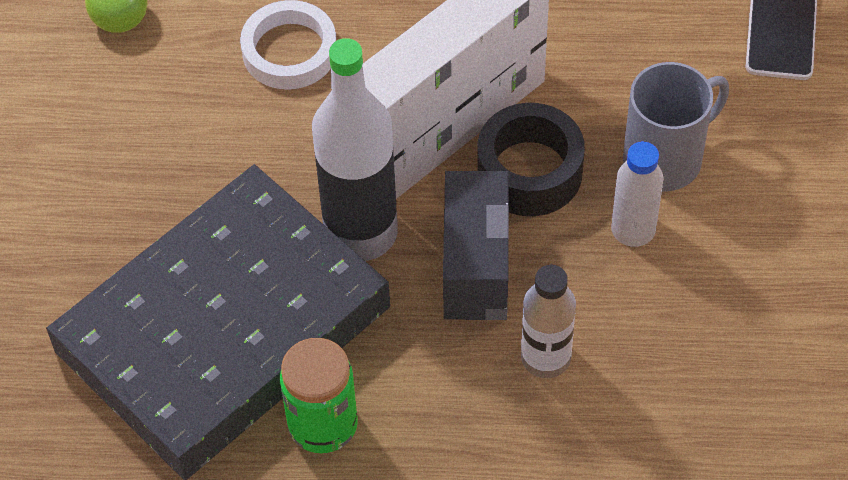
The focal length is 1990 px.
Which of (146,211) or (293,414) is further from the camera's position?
(146,211)

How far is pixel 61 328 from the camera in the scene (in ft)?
6.356

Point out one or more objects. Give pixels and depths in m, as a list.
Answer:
- bottle [637, 196]: 1.956 m

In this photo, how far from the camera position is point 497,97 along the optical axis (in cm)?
208.8

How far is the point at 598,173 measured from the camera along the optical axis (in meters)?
2.083

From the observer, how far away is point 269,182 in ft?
6.637

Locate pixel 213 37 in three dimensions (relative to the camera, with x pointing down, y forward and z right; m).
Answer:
(-0.222, 2.187, -0.231)

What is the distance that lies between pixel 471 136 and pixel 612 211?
0.562 feet

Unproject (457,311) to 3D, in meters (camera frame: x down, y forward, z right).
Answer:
(0.071, 1.978, 0.033)

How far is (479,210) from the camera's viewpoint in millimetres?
1967

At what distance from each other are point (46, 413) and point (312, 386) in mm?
296

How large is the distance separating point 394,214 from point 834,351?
457 mm

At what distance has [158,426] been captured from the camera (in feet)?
6.165

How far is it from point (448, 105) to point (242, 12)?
315 mm

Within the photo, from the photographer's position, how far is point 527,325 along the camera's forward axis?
1890mm

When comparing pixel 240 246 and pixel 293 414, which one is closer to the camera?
pixel 293 414

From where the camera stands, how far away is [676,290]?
2006mm
